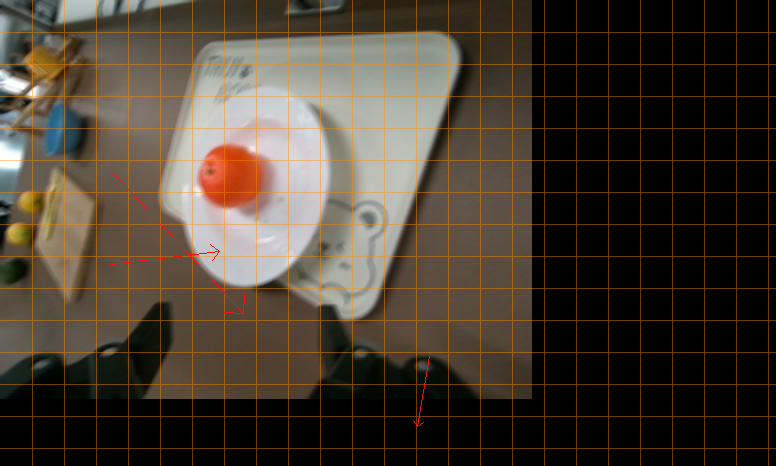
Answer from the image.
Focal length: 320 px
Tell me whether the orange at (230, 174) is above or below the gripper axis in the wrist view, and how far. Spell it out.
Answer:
up sixty-six millimetres
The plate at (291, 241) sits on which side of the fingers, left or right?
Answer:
right
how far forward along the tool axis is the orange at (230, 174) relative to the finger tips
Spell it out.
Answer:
one hundred ninety-four millimetres
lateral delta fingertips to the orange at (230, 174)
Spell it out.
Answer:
left twenty-eight millimetres
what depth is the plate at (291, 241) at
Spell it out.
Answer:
three hundred thirty-five millimetres
